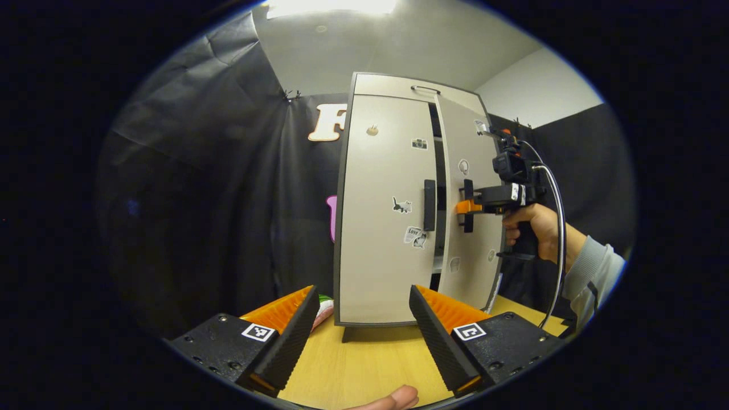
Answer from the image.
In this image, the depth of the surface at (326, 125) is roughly 87.8 cm.
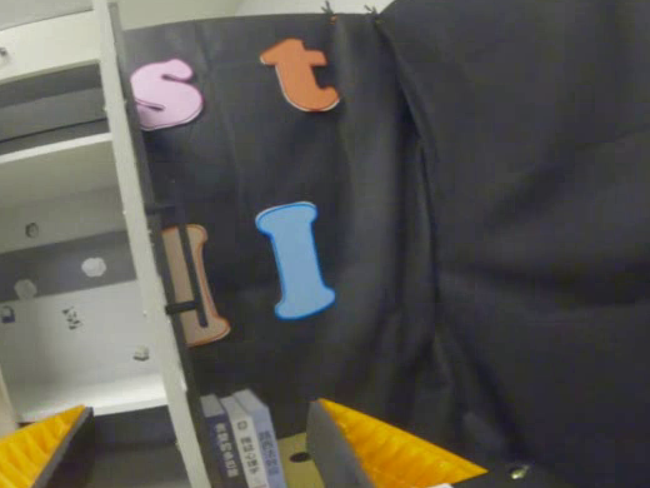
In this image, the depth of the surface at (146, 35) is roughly 91.8 cm.
